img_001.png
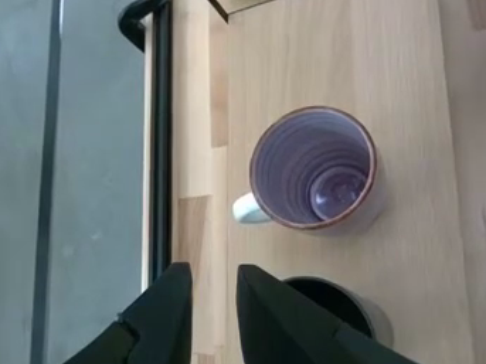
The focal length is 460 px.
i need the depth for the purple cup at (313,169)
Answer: 39.9 centimeters.
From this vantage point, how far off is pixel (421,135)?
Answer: 41.1 centimeters.
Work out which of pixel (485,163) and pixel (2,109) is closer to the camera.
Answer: Pixel (485,163).
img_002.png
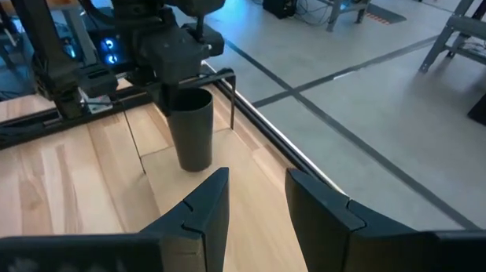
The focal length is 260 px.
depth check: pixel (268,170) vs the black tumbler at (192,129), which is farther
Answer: Pixel (268,170).
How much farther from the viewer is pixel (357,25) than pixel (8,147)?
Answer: 287.7 centimeters.
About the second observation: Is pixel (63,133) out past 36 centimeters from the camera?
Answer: Yes.
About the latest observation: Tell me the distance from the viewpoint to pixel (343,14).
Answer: 365.6 centimeters.
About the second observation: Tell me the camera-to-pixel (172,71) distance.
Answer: 27.3 centimeters.
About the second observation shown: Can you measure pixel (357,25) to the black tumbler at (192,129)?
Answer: 372.3 centimeters.
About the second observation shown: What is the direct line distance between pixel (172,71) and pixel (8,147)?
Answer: 52.0 centimeters.
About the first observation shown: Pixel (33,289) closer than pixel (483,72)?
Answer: No.
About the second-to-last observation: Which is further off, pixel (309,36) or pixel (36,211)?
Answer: Pixel (36,211).
